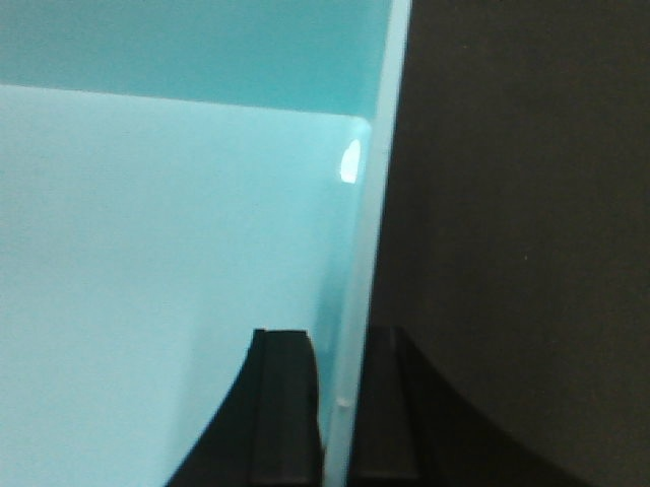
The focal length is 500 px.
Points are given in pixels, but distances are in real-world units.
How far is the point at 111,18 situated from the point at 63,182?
6.9 centimetres

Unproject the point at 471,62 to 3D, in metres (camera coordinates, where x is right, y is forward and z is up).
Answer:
(0.149, 0.506, 0.166)

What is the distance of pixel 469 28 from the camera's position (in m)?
0.515

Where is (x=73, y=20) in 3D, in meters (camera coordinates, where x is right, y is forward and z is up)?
(-0.098, 0.199, 0.081)

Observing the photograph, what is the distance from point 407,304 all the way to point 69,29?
354mm

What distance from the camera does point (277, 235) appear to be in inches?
8.37

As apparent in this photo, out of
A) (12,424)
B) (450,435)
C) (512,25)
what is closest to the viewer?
(450,435)

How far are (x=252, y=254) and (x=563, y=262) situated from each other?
33.1 centimetres

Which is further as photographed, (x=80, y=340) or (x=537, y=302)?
(x=537, y=302)

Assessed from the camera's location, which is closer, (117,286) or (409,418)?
(409,418)

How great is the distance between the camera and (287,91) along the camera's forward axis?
0.218m

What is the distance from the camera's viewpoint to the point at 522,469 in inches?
2.68

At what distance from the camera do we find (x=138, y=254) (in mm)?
204

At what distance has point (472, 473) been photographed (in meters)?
0.066

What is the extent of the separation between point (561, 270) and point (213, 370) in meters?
0.344

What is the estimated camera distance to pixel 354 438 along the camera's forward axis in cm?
8.0

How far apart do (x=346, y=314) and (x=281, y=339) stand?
1.5 centimetres

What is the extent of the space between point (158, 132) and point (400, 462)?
0.181 metres

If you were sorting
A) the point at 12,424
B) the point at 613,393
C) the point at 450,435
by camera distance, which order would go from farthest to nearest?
the point at 613,393 → the point at 12,424 → the point at 450,435

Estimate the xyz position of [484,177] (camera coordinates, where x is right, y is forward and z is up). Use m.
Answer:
(0.152, 0.472, 0.047)

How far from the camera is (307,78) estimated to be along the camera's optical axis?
0.212m

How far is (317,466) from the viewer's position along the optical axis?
7.6 centimetres

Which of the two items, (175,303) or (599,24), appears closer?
(175,303)
